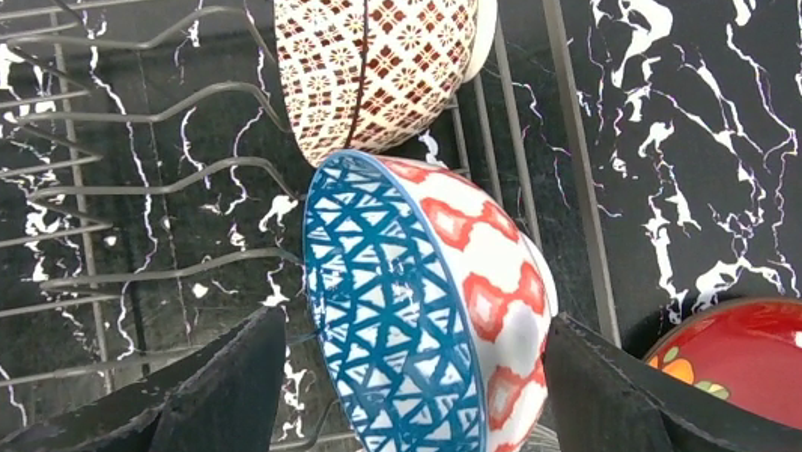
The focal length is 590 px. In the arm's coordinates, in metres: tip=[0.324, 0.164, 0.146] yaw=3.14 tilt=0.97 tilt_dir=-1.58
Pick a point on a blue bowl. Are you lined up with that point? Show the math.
Blue bowl: at (411, 336)
Spot straight below the gripper: (411, 323)
Gap right in the picture ≈ 0.000 m
Gap up in the picture ≈ -0.005 m
Picture right, in the arm's axes = (cos(yaw), sin(yaw)) = (cos(3.14), sin(3.14)) = (-1.000, 0.002)
Picture up, in the arm's axes = (-sin(yaw), cos(yaw)) = (-0.002, -1.000)
Move = gap right × picture right + gap up × picture up = 0.000 × (-1.000, 0.002) + (-0.005) × (-0.002, -1.000) = (0.000, 0.005) m
Target = tip + move = (0.324, 0.164) + (0.000, 0.005) = (0.324, 0.169) m
Distance to move = √(0.000² + 0.005²) = 0.005 m
Lined up (within 0.02 m)? 0.005 < 0.02, so yes
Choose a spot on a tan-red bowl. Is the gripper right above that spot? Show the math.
Tan-red bowl: at (373, 12)
Spot straight below the gripper: (411, 323)
Gap right in the picture ≈ -0.009 m
Gap up in the picture ≈ 0.086 m
Picture right, in the arm's axes = (cos(yaw), sin(yaw)) = (cos(3.14), sin(3.14)) = (-1.000, 0.002)
Picture up, in the arm's axes = (-sin(yaw), cos(yaw)) = (-0.002, -1.000)
Move = gap right × picture right + gap up × picture up = -0.009 × (-1.000, 0.002) + 0.086 × (-0.002, -1.000) = (0.009, -0.086) m
Target = tip + move = (0.324, 0.164) + (0.009, -0.086) = (0.333, 0.078) m
Distance to move = √(0.009² + (-0.086)²) = 0.086 m
Lined up (within 0.02 m)? 0.086 ≥ 0.02, so no
